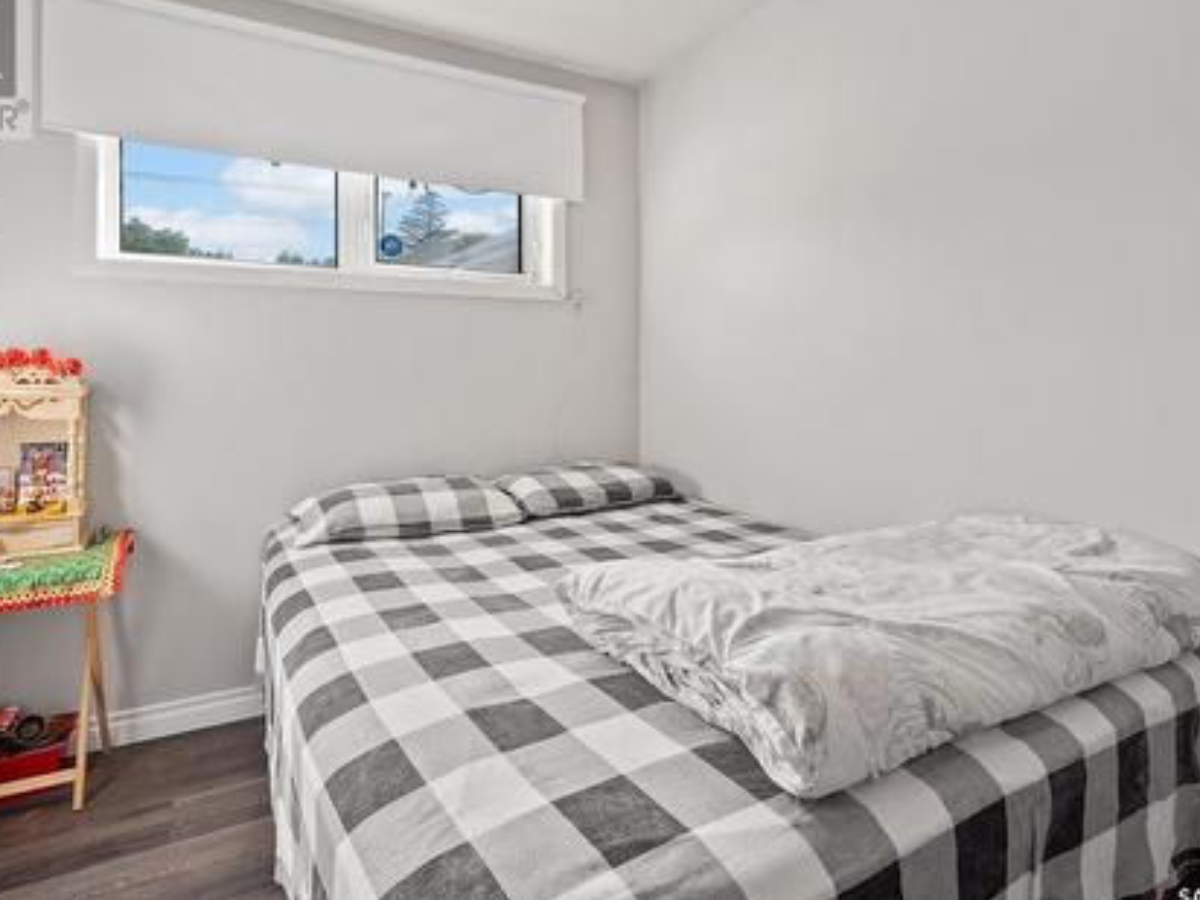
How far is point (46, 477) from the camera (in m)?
2.02
